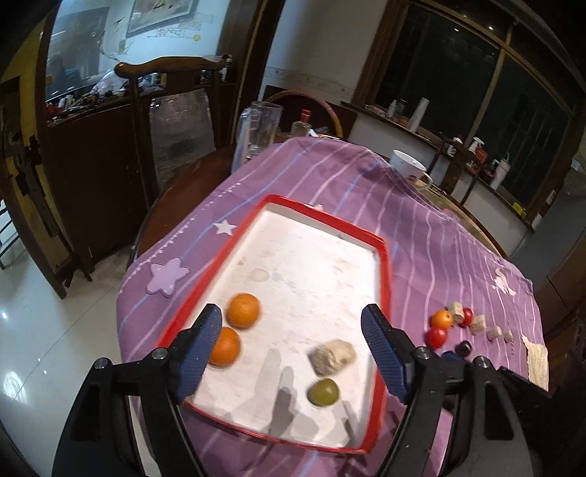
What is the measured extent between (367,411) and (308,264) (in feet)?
0.651

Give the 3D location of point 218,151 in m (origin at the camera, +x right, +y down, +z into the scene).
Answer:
(-0.200, -0.258, 0.555)

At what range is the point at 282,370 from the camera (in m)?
0.195

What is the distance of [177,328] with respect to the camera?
0.583 ft

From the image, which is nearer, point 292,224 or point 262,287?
point 262,287

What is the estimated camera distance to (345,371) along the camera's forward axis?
0.676 feet

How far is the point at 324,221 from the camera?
0.348 metres

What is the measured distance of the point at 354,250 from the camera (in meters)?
0.344

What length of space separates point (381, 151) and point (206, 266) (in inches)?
64.83

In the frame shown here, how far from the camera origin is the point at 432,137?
1.309 meters

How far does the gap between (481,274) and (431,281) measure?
0.250 metres

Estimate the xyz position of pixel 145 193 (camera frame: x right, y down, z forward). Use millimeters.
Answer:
(-432, -155, 548)

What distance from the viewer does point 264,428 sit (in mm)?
150

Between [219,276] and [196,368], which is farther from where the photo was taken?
[219,276]

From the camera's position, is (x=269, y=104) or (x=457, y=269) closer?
(x=457, y=269)

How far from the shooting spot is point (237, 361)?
190mm

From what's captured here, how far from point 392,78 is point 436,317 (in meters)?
1.745

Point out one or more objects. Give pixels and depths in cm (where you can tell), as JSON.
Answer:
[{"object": "glass pitcher", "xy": [261, 125]}, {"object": "wooden chair", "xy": [172, 110], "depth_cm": 46.8}, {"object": "white mug", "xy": [407, 165], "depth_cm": 50.3}, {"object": "red-rimmed white tray", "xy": [383, 264], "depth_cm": 31.4}, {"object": "green grape", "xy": [322, 392], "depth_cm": 17.0}, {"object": "pale banana chunk", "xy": [332, 356], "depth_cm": 18.6}]
